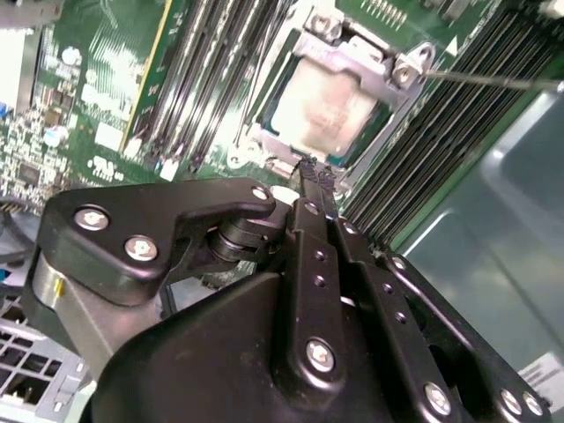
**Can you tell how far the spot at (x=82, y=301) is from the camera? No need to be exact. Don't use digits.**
Sixty-seven millimetres.

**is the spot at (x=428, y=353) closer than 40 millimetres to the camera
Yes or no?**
No.

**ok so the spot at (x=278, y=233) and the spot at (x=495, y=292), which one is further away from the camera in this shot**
The spot at (x=495, y=292).

